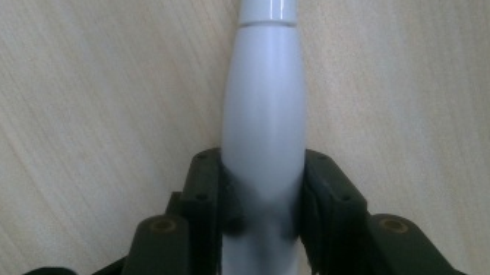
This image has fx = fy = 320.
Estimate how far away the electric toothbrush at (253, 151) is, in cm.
8.6
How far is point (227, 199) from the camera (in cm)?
8.7
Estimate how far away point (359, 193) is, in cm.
7.4
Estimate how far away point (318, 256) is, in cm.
7.9
